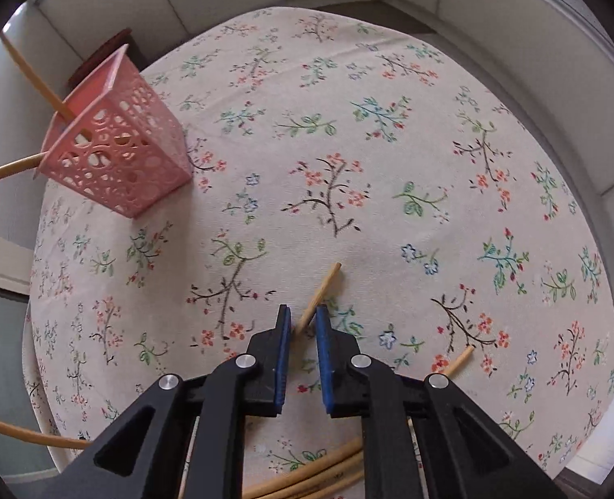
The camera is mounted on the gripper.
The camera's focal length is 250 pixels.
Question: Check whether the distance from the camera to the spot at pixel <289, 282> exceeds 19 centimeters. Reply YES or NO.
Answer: NO

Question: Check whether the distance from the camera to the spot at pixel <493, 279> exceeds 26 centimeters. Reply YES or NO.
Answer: NO

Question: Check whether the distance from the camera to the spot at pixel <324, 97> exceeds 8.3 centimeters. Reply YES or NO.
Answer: YES

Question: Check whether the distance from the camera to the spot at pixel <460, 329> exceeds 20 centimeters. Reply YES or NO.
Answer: NO

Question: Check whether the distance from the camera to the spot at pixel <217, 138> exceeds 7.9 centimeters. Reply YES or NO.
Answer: YES

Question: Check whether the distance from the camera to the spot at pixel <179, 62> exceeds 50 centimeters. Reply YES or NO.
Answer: NO

